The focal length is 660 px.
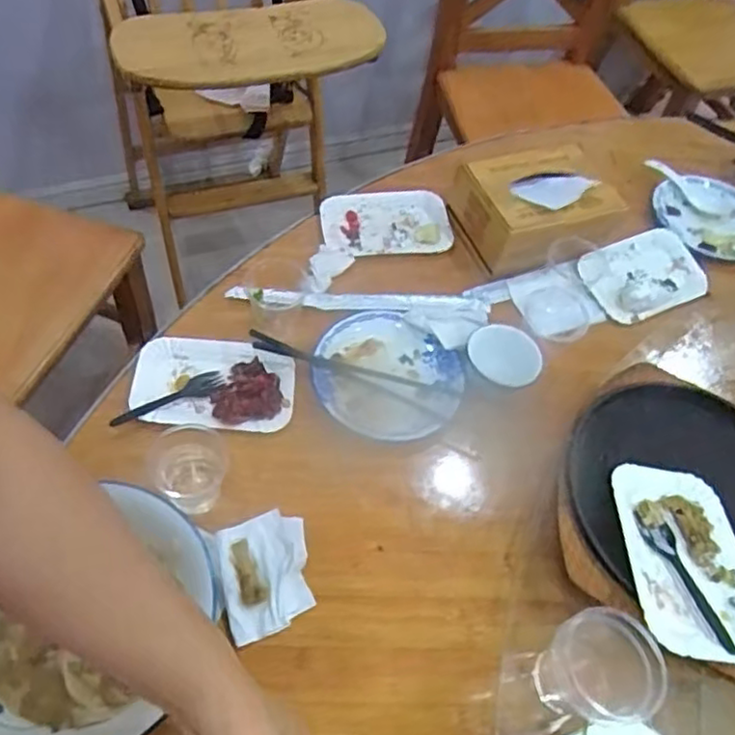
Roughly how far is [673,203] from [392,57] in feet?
3.456

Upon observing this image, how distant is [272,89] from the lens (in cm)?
119.4

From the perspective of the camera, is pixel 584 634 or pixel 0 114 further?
pixel 0 114

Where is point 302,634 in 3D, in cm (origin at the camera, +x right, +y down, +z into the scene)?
(-5.4, 21.6, 54.1)

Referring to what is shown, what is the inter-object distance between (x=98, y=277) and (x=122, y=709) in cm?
74.3

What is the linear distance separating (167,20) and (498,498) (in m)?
0.848

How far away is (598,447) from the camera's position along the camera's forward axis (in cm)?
59.3

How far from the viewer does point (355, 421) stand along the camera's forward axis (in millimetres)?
656

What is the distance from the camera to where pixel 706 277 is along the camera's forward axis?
2.632ft

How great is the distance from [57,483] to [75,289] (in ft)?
2.584

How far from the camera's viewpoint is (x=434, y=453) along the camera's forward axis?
0.648 m

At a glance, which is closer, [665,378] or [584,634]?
[584,634]

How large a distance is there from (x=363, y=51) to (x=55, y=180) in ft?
3.098

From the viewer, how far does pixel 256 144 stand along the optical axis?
1646 mm

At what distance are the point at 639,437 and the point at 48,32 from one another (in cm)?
130.2

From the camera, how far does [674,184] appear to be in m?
0.863

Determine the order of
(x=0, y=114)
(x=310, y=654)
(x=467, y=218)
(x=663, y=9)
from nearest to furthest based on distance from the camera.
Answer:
1. (x=310, y=654)
2. (x=467, y=218)
3. (x=0, y=114)
4. (x=663, y=9)

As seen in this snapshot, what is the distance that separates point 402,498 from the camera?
0.617 meters

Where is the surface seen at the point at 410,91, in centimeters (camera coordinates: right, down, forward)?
(11.3, -73.3, 172.0)

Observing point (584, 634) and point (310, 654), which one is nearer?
point (584, 634)

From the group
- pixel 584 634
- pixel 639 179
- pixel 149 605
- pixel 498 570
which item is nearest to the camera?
pixel 149 605

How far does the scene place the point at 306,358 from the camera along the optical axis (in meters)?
0.665

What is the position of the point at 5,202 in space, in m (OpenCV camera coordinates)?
(-0.631, -0.288, 1.100)
